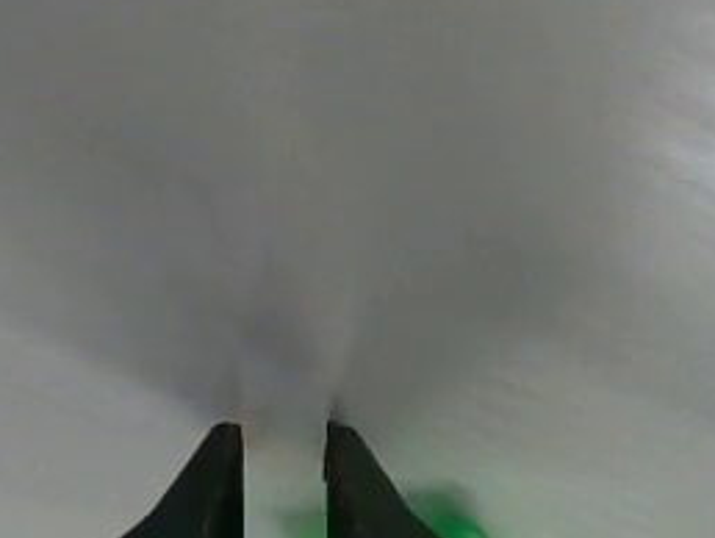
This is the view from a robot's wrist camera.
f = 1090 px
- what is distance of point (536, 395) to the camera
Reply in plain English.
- Roughly 13.9 centimeters.
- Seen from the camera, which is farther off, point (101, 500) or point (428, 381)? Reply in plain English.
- I think point (101, 500).
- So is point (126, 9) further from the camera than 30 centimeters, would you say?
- nope
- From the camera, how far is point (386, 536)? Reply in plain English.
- About 10.2 centimeters from the camera.
